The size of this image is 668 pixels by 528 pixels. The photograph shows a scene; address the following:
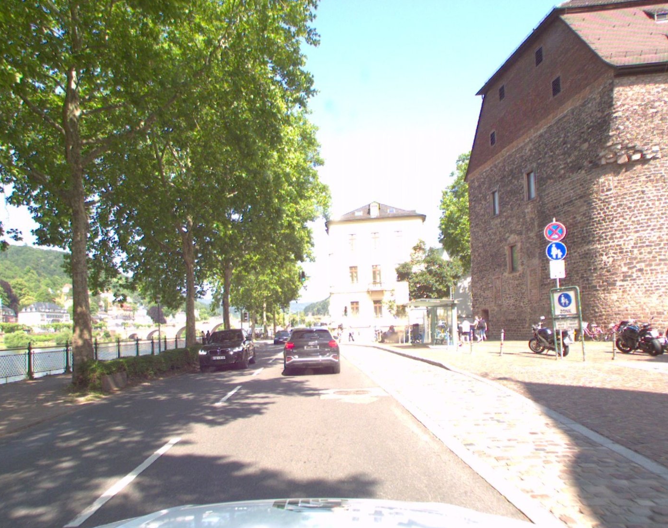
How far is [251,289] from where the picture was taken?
57.2 meters

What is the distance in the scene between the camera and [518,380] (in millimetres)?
10407

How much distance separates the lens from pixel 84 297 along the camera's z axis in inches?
519

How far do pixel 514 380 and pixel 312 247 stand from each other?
30.2m

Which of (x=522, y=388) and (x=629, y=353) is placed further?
(x=629, y=353)

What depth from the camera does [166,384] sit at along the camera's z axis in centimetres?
1416

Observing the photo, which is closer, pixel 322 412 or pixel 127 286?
pixel 322 412

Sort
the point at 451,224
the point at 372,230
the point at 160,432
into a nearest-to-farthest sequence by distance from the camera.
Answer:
the point at 160,432, the point at 372,230, the point at 451,224

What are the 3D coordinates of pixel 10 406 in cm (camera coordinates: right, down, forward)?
(-755, 325, 1000)

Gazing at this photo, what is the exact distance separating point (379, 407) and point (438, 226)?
194ft

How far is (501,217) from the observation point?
37714mm

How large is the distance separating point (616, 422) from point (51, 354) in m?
18.1

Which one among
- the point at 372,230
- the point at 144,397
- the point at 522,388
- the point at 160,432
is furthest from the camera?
the point at 372,230

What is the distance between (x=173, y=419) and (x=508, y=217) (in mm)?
33560

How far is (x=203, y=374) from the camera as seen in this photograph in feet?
55.5

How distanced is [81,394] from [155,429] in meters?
5.99

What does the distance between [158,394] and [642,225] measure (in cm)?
2576

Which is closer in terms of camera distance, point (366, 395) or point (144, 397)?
point (366, 395)

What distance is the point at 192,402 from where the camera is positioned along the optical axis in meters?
9.54

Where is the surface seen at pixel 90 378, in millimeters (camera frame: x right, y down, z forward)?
(-6705, 3082, 11982)

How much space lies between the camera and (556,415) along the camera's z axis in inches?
274

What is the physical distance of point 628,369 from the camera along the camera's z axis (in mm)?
11536

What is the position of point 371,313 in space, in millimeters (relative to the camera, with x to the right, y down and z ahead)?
(4173, 5849, 54782)
